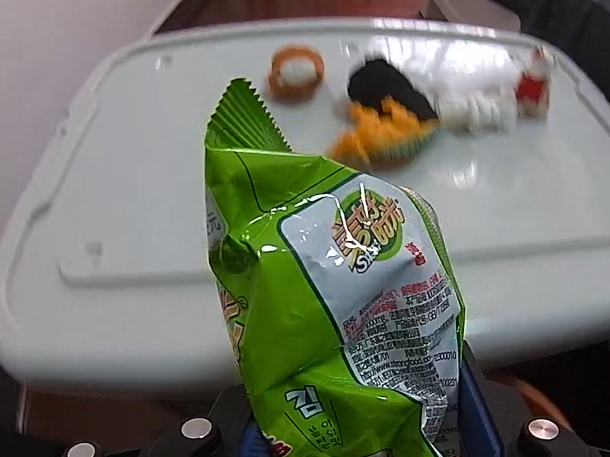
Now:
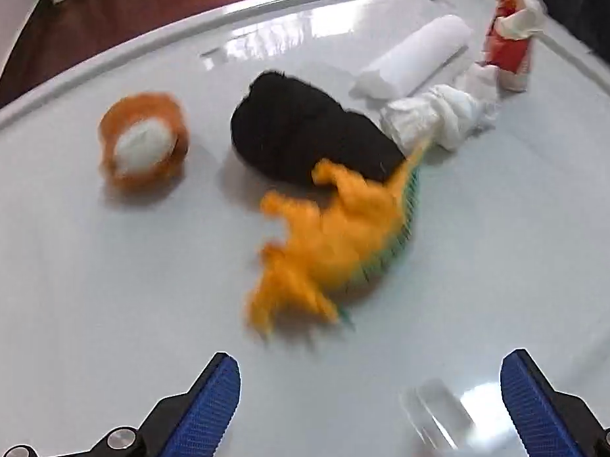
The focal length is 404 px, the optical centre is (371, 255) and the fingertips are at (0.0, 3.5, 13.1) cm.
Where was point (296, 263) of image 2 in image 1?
[359, 137]
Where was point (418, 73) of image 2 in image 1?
[472, 89]
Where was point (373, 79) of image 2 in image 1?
[441, 85]
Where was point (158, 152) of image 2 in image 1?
[306, 78]
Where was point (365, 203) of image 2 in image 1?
[402, 123]
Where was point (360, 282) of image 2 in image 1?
[387, 158]
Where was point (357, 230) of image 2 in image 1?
[394, 131]
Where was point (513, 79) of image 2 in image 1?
[536, 109]
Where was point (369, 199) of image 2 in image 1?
[405, 122]
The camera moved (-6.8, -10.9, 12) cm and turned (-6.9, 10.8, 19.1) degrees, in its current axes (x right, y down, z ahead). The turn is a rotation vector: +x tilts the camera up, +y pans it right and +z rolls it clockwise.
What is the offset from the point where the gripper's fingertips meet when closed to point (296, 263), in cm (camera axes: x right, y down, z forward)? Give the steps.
Same point in image 1: (359, 137)
Lens distortion: small
Corrected for the turn = (359, 137) rotated by (6.9, -10.8, -19.1) degrees = (231, 102)
Shift in y = 102 - 263 = -161 px
Pixels from centre = 102 - 255 = -153 px
Depth = (focal length * move down - pixels from centre * move ahead) / shift = (404 * (-10.9) - (-153) * 12) / (-161) = (-4403.6 - (-1836)) / (-161) = -2567.6 / (-161) = 15.9 cm
Right of the camera = (x - centre x) * depth / focal length = (296 - 371) * 15.9 / 404 = -3.0 cm
Down from the camera = (y - centre y) * depth / focal length = (263 - 255) * 15.9 / 404 = 0.3 cm
Offset = (right, down, depth) - fingertips = (-3.0, 0.3, 15.9) - (0.0, 3.5, 13.1) = (-3.0, -3.2, 2.8) cm
Would closing now pinch that exact spot? no
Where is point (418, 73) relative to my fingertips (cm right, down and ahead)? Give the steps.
Same point in image 1: (472, 89)
Lens distortion: large, but it has little effect on this depth
Corrected for the turn = (472, 89) rotated by (6.9, -10.8, -19.1) degrees = (329, 20)
Shift in x = 329 - 418 = -89 px
Pixels from centre = 329 - 371 = -42 px
Depth = (focal length * move right - pixels from centre * move ahead) / shift = (404 * (-6.8) - (-42) * 12) / (-89) = (-2747.2 - (-504)) / (-89) = -2243.2 / (-89) = 25.2 cm
Right of the camera ≈ 3.2 cm
Down from the camera ≈ -12.4 cm
Offset = (right, down, depth) - fingertips = (3.2, -12.4, 25.2) - (0.0, 3.5, 13.1) = (3.2, -15.9, 12.1) cm
Would closing now pinch that exact spot? no
